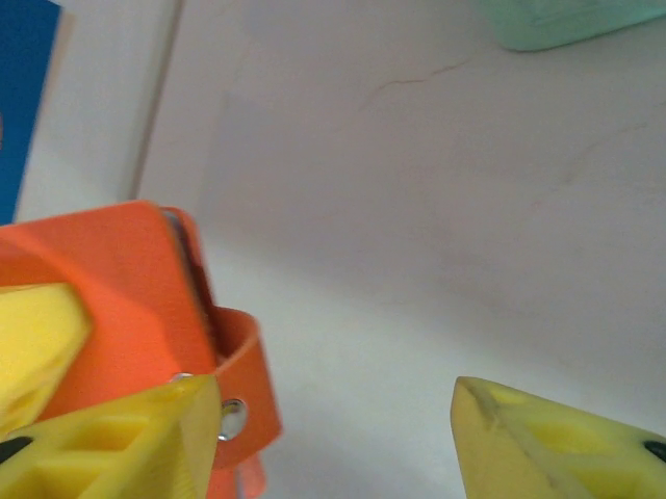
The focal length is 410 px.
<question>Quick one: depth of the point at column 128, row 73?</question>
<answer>about 600mm</answer>
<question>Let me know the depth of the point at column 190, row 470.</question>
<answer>about 77mm</answer>
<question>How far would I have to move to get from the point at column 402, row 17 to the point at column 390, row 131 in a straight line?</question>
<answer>about 92mm</answer>
